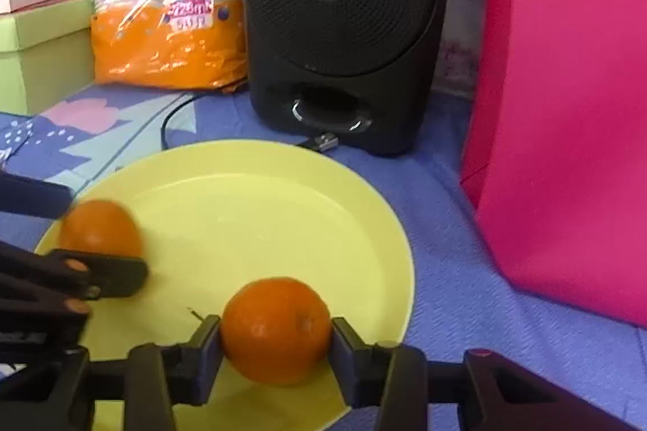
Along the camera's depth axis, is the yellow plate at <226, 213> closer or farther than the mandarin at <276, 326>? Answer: farther
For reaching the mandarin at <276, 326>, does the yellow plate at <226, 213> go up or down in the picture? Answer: down
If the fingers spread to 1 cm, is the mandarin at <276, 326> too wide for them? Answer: yes
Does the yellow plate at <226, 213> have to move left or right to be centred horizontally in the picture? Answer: right
